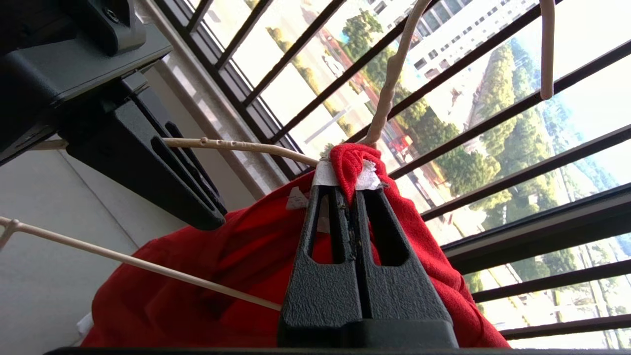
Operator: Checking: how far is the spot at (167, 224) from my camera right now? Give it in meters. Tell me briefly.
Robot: The distance between the lens and the spot at (167, 224) is 0.982 m.
